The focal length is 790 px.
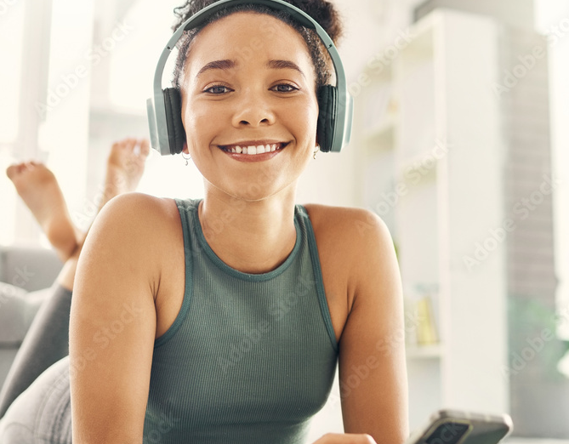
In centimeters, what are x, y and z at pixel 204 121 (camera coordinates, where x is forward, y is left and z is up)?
(105, 11, 13)

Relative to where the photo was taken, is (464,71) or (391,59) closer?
(464,71)

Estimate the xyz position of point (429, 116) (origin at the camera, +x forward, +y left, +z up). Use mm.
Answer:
(4297, -788, 571)

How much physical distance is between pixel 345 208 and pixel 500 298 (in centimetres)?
269

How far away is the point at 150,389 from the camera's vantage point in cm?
110

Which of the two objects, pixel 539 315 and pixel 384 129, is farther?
pixel 384 129

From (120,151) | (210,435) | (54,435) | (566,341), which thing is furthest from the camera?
(566,341)

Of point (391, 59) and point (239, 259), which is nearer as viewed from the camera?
point (239, 259)

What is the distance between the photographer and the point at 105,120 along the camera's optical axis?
15.2ft

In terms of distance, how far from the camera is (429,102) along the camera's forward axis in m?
4.32

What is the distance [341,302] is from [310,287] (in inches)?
2.0

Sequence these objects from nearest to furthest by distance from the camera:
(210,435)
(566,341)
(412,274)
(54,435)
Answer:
(210,435)
(54,435)
(566,341)
(412,274)

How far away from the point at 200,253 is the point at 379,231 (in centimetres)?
29

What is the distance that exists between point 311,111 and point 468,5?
3.54 m

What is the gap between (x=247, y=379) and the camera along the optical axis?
106cm

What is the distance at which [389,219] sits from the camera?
15.5 ft

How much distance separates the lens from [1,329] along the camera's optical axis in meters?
2.72

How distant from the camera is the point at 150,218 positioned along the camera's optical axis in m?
1.07

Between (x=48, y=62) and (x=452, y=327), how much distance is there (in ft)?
8.98

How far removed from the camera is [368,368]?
1.10 meters

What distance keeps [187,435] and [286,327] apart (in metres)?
0.20

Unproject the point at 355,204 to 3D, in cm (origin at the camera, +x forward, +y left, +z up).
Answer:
(492, -44, 11)

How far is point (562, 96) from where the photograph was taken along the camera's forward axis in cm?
359
